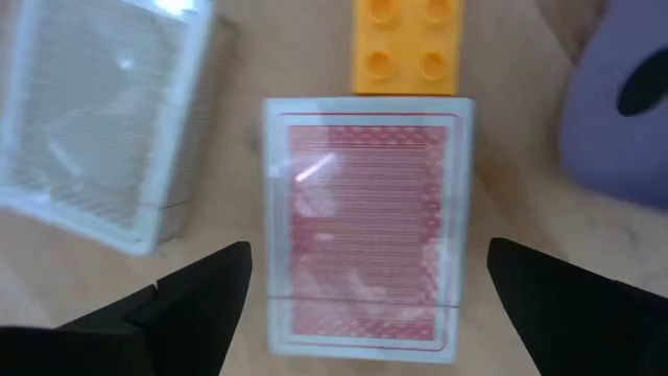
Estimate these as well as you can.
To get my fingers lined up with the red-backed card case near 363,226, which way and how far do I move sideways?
Approximately 0.1 cm to the left.
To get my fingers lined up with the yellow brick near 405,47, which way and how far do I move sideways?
Approximately 1.1 cm to the right.
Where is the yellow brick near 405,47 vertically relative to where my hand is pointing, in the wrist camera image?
Estimate: 6.1 cm up.
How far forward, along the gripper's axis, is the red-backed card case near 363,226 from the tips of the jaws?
Approximately 0.7 cm.
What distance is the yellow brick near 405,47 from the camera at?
Close to 10.2 cm.
